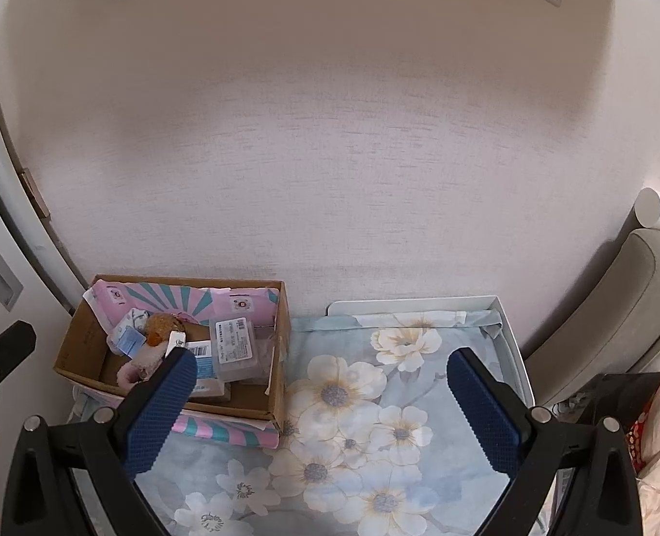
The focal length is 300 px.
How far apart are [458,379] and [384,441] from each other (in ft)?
0.829

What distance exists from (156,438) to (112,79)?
10.90 inches

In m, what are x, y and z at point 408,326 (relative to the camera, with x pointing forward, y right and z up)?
(0.404, 0.111, -0.083)

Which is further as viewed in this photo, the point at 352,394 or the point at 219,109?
the point at 352,394

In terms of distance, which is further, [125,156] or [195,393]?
[195,393]

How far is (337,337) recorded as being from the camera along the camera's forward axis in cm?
39.4

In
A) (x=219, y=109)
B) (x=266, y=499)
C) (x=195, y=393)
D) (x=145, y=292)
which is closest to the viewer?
(x=219, y=109)

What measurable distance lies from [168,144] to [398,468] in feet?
1.337

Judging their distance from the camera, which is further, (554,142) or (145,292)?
(145,292)

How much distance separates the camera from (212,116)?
21.2cm

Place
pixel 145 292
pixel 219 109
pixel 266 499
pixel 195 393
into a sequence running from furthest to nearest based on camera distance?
pixel 145 292, pixel 195 393, pixel 266 499, pixel 219 109

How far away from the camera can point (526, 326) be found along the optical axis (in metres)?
0.467

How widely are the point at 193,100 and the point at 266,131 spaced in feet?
0.231

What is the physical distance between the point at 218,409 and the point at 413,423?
0.725 feet

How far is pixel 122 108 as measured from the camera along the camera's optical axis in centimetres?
19.1

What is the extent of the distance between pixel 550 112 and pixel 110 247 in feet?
1.719

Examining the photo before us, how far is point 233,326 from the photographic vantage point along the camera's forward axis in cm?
33.8

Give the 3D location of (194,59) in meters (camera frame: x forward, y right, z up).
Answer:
(0.173, -0.105, 0.164)

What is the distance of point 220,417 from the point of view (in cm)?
23.2

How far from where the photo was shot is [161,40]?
154mm

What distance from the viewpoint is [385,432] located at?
0.989 ft

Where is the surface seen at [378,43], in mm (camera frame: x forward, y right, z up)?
(174, 38, 167)

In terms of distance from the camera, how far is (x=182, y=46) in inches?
6.41
